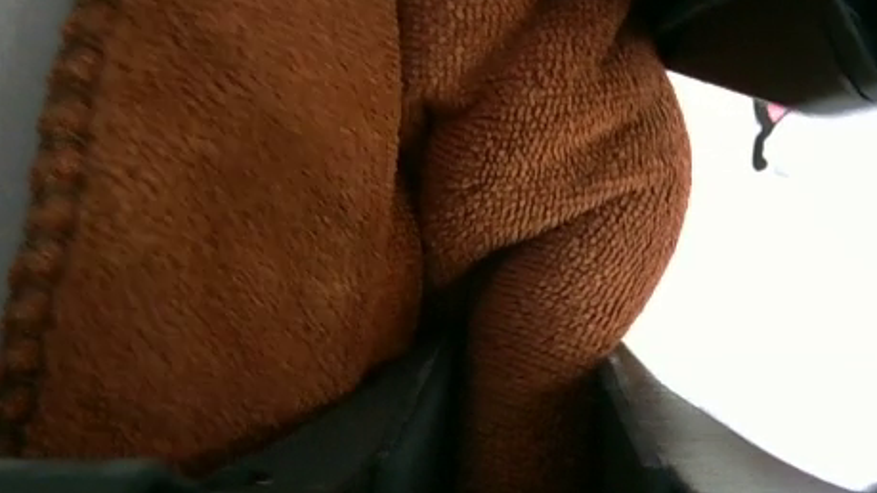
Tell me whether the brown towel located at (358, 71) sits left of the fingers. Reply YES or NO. YES.
